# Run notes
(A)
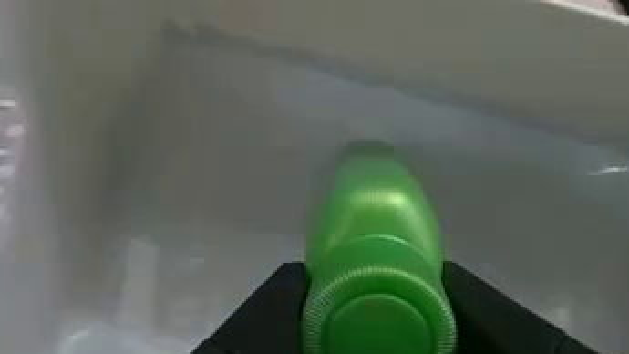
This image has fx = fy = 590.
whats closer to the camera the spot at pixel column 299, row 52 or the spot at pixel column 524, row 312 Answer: Should be the spot at pixel column 524, row 312.
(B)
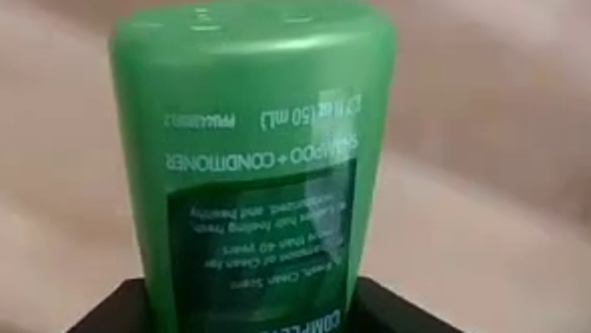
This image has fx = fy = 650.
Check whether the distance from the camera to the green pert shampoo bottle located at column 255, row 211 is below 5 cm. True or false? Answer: false
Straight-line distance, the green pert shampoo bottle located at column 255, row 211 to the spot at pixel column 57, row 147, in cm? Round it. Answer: ~10 cm
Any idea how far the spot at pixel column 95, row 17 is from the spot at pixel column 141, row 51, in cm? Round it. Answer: roughly 9 cm
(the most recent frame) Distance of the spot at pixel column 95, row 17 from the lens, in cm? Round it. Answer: Close to 16 cm.
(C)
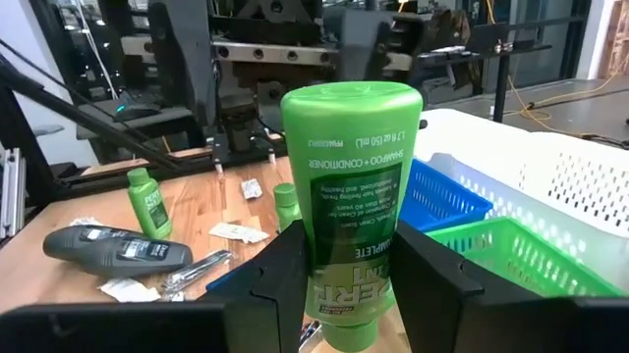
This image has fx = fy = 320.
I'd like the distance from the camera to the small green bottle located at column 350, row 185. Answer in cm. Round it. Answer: Maybe 9 cm.
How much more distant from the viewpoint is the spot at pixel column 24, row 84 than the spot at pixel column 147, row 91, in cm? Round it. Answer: About 30 cm.
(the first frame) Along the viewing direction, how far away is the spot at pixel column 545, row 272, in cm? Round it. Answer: It's 18 cm away.
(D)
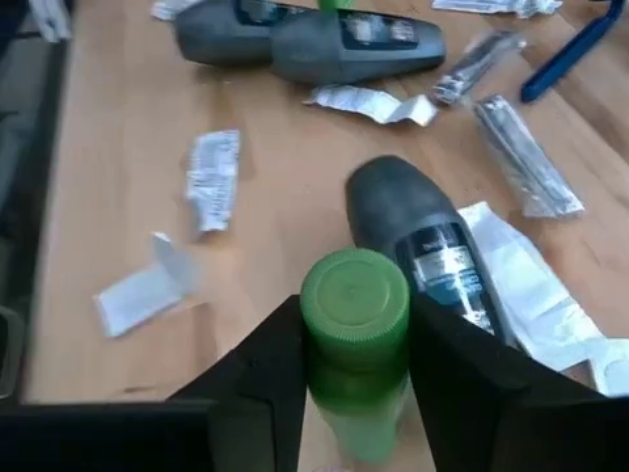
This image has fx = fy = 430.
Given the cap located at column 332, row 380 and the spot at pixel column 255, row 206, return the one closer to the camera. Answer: The cap located at column 332, row 380, I think.
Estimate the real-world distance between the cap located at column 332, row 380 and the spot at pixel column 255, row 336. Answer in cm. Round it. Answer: 2 cm or so.
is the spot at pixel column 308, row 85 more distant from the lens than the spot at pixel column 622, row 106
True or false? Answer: true
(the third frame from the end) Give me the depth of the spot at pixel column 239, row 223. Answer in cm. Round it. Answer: About 9 cm.
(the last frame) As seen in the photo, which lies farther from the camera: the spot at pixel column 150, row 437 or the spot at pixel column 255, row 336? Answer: The spot at pixel column 255, row 336 is the farther one.
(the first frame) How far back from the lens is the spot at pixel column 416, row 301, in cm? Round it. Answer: Looks like 8 cm.
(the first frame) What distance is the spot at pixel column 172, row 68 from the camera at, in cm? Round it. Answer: Roughly 18 cm.
